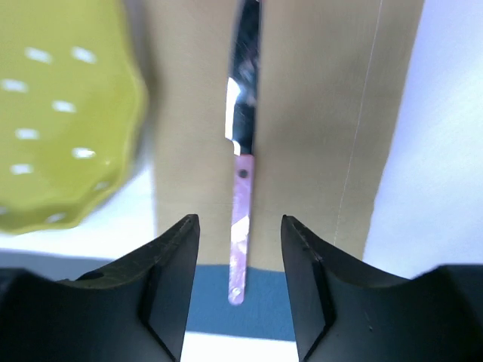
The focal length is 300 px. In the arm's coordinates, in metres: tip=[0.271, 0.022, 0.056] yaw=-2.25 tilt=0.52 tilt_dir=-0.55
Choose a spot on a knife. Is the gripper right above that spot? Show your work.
Knife: pixel (242, 98)
Where the gripper would land: (245, 186)
Offset right in the image ≈ -0.001 m
Offset up in the image ≈ 0.056 m
Image right, in the arm's axes = (cos(yaw), sin(yaw)) = (cos(-2.25), sin(-2.25)) = (-0.628, -0.778)
Image up, in the arm's axes = (-sin(yaw), cos(yaw)) = (0.778, -0.628)
Move = offset right · image right + offset up · image up = -0.001 · (-0.628, -0.778) + 0.056 · (0.778, -0.628) = (0.044, -0.034) m
Target = tip + move = (0.271, 0.022) + (0.044, -0.034) = (0.315, -0.012) m
Length of the move = √(0.044² + (-0.034)²) = 0.056 m
Lined up (within 0.02 m)? 0.056 ≥ 0.02, so no
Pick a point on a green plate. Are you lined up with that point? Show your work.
Green plate: pixel (72, 92)
Where the gripper would land: (245, 186)
Offset right in the image ≈ -0.107 m
Offset up in the image ≈ 0.061 m
Image right, in the arm's axes = (cos(yaw), sin(yaw)) = (cos(-2.25), sin(-2.25)) = (-0.628, -0.778)
Image up, in the arm's axes = (-sin(yaw), cos(yaw)) = (0.778, -0.628)
Move = offset right · image right + offset up · image up = -0.107 · (-0.628, -0.778) + 0.061 · (0.778, -0.628) = (0.115, 0.045) m
Target = tip + move = (0.271, 0.022) + (0.115, 0.045) = (0.386, 0.067) m
Length of the move = √(0.115² + 0.045²) = 0.123 m
Lined up (within 0.02 m)? 0.123 ≥ 0.02, so no
